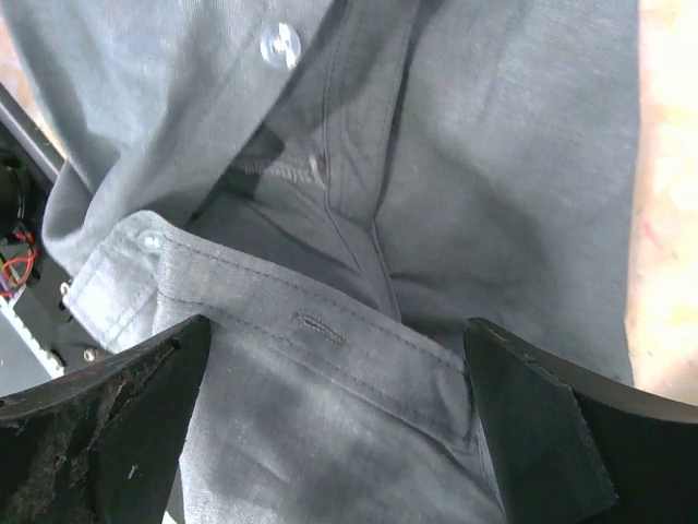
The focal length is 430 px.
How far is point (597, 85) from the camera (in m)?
0.16
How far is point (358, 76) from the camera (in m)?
0.17
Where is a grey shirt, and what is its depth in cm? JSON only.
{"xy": [382, 188], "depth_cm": 19.9}
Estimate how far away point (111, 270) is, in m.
0.16
